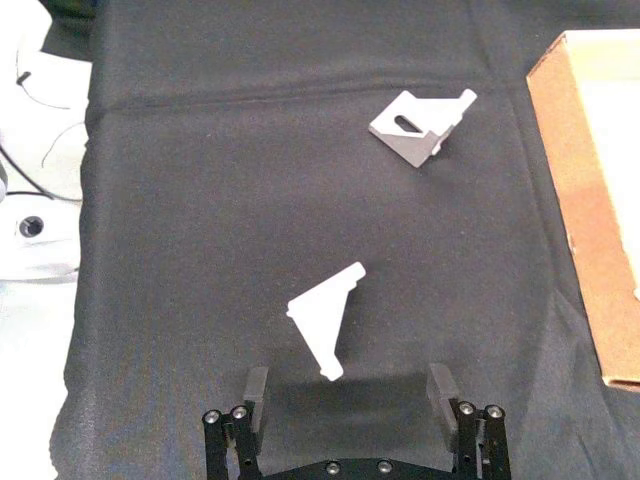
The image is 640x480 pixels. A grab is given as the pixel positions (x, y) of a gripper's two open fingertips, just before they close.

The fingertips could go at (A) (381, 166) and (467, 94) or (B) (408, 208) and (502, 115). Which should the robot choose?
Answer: A

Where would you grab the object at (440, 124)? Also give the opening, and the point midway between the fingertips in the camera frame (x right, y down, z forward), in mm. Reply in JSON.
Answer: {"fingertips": [[388, 157], [456, 97]], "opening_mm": 62, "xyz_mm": [63, -69, 236]}

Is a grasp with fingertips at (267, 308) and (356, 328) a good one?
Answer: Yes

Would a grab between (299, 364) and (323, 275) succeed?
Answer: No

